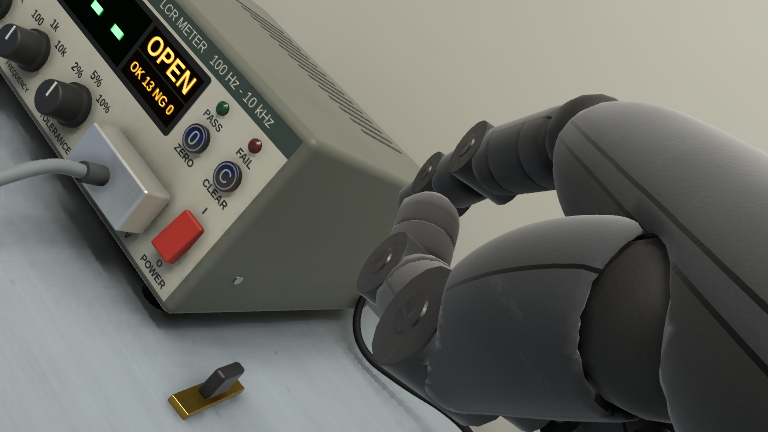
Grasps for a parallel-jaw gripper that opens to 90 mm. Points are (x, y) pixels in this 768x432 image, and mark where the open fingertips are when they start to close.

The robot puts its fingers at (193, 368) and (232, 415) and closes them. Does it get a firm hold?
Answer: Yes

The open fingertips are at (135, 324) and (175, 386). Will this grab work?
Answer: No

